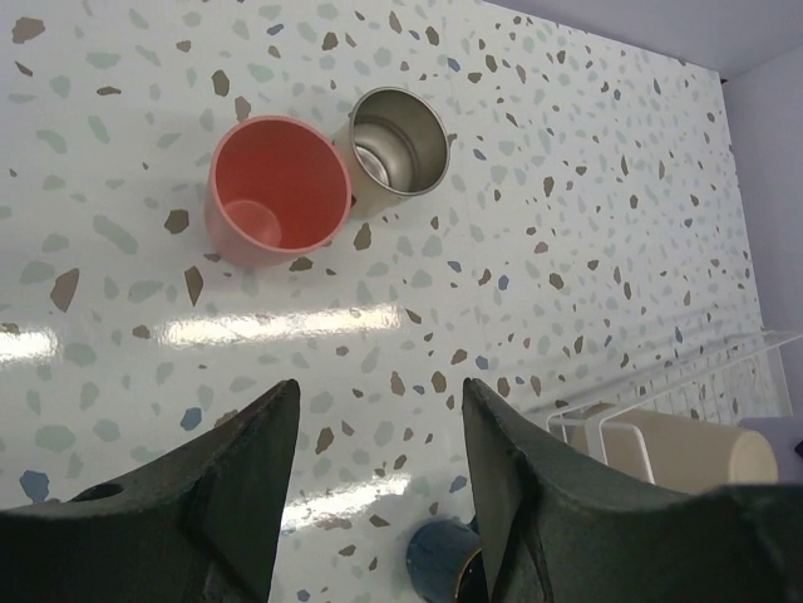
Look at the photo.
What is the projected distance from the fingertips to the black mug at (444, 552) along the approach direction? 20 millimetres
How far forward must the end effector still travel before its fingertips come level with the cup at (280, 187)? 204 millimetres
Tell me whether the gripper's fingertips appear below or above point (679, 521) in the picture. above
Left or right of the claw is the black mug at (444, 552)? right
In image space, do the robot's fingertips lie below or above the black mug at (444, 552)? above
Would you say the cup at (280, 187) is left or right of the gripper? left
